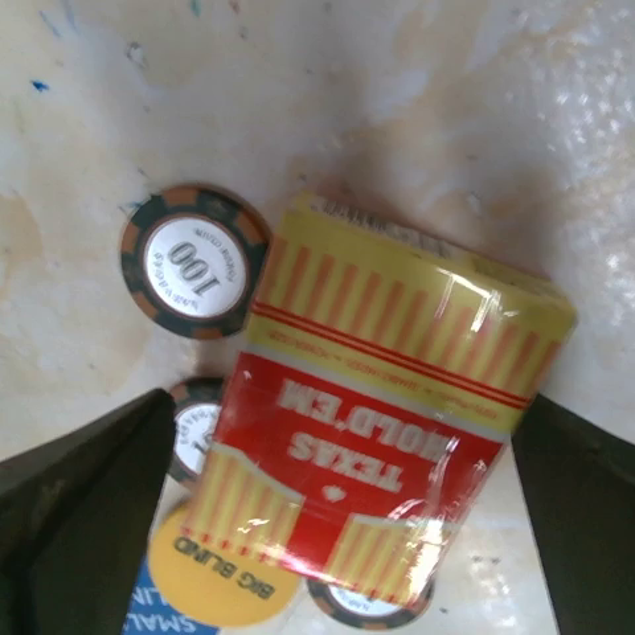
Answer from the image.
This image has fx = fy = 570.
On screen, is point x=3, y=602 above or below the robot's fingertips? Below
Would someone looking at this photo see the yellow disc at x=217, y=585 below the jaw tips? Yes
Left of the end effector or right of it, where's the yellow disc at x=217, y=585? Left
